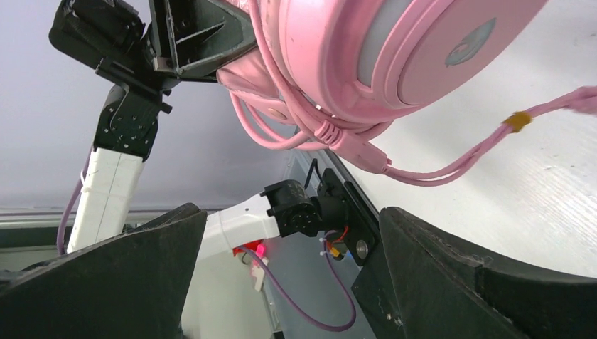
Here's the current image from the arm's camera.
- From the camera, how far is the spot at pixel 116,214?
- roughly 380 mm
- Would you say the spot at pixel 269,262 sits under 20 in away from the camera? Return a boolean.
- false
